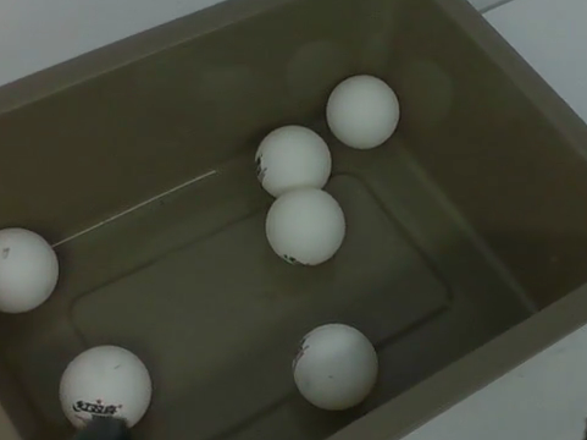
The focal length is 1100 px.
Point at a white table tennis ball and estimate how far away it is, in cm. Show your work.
Pixel: (308, 227)
Endpoints: (265, 226), (344, 226)
Size in the image = 344 - 265 = 79 px
Actual size ≈ 3.9 cm
Depth = focal length * actual size / size in the image = 1100 * 3.9 / 79 = 54.3 cm
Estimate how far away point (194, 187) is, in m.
0.587
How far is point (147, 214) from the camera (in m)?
0.574
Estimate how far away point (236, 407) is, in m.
0.520
